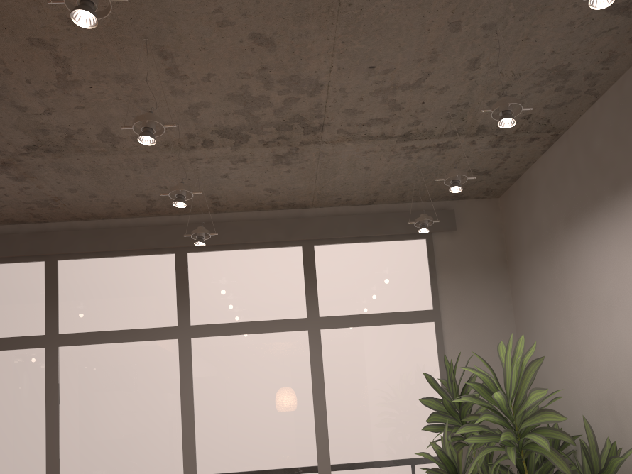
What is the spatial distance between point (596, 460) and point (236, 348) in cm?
272

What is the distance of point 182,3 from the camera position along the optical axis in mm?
2609

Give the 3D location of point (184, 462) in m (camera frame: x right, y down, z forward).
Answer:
(-1.00, 1.70, 4.59)

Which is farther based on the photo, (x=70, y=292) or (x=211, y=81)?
(x=70, y=292)

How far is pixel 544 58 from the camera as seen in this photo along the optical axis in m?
3.22

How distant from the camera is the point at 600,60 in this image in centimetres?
328

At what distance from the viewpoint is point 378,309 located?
197 inches

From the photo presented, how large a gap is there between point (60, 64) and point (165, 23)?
589 millimetres

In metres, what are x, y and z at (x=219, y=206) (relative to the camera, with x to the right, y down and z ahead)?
(-0.76, -0.24, 4.98)

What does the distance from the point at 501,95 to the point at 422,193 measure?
61.5 inches

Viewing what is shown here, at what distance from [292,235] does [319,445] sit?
168 centimetres

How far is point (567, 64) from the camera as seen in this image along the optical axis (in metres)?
3.29

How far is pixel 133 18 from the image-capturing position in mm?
2675

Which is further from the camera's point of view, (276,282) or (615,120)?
(276,282)

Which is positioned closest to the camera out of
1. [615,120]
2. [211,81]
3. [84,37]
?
[84,37]

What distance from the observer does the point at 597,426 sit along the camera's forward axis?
3.72m

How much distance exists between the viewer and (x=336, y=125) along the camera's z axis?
12.3 feet

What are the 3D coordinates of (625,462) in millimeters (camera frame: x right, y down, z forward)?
(1746, 1267, 3419)

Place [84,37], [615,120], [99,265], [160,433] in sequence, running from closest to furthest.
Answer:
[84,37] → [615,120] → [160,433] → [99,265]

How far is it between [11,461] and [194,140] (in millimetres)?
2833

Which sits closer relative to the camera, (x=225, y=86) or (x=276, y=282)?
(x=225, y=86)

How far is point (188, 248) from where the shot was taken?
199 inches

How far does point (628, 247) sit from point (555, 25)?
1246 millimetres
